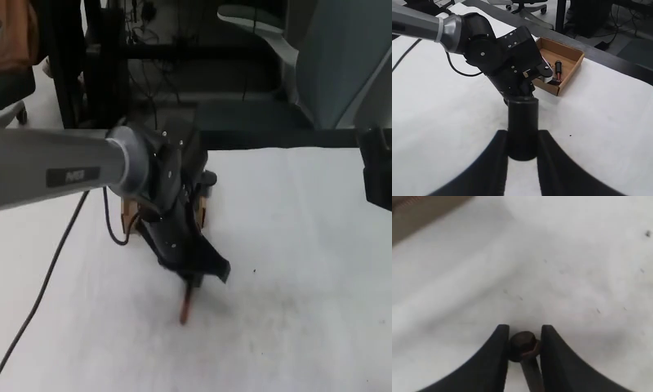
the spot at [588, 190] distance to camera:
2.5 in.
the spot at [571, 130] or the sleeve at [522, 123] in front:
The sleeve at [522, 123].
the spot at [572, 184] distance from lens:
2.6 in.
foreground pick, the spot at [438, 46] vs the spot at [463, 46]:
The spot at [463, 46].
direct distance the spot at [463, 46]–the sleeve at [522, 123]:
9.8 in.
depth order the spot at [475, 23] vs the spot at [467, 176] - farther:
The spot at [475, 23].
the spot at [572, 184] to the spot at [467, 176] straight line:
1.4 in.
